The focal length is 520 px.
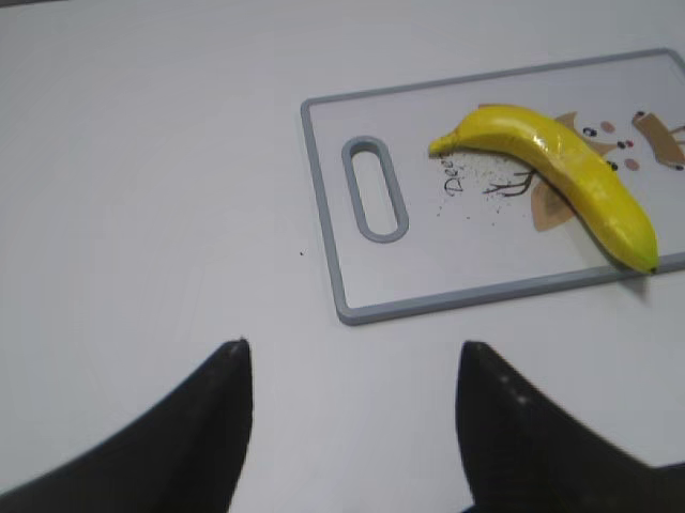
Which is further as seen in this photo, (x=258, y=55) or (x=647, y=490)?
(x=258, y=55)

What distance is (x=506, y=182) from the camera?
1.403 feet

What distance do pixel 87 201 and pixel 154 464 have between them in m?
0.42

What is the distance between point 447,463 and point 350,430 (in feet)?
0.20

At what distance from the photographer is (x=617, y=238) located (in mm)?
365

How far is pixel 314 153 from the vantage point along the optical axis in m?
0.46

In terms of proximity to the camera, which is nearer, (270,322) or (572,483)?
(572,483)

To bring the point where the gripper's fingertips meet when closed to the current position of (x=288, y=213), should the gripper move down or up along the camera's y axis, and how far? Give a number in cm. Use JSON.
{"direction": "up", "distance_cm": 5.5}

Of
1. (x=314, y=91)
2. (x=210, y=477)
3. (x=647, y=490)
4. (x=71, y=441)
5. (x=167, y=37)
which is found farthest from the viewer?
(x=167, y=37)

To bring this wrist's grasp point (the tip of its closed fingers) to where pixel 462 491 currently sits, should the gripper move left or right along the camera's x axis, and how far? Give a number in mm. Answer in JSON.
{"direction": "right", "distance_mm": 66}

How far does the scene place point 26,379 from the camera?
0.36 m

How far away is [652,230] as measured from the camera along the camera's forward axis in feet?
1.19

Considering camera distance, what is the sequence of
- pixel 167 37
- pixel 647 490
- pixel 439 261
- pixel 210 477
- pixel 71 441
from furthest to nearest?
pixel 167 37 > pixel 439 261 > pixel 71 441 > pixel 210 477 > pixel 647 490

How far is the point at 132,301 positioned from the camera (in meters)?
0.39

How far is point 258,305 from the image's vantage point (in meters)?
0.38

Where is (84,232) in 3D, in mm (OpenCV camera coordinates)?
(-210, -7, 426)

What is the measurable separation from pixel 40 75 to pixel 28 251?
0.740 ft

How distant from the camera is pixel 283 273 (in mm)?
396

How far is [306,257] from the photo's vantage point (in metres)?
0.40

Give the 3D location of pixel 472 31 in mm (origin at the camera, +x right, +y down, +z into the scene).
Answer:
(131, -217, 546)

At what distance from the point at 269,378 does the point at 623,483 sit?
303 mm

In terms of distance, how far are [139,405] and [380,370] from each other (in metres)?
0.16

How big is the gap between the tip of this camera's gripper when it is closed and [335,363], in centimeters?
24.0

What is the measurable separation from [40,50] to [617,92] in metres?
0.58

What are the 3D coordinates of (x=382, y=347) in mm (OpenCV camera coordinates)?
(26, 73, 360)

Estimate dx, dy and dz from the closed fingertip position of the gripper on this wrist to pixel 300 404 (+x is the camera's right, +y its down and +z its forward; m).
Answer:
(-0.031, 0.073, 0.220)
